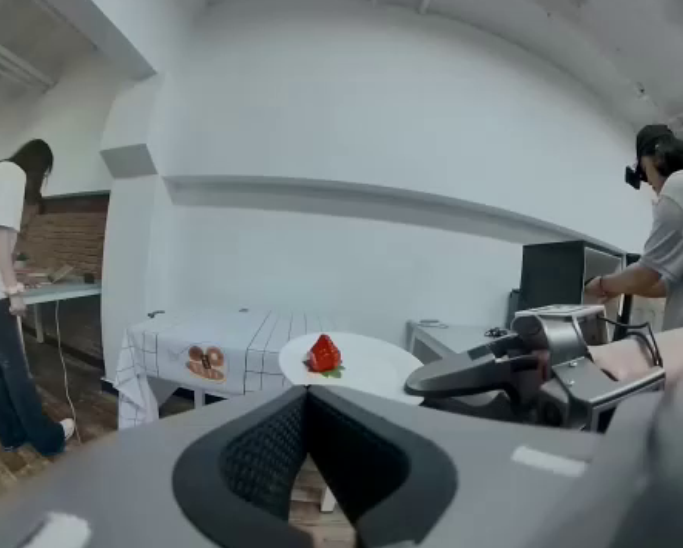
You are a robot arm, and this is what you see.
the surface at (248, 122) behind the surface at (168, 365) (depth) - 0.528 meters
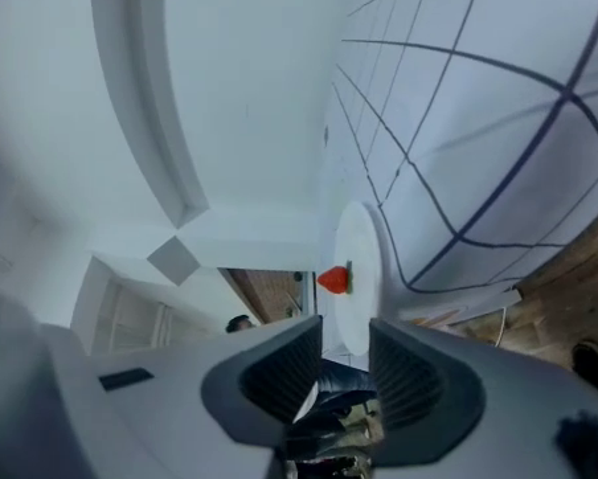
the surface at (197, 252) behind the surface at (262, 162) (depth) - 0.339 meters
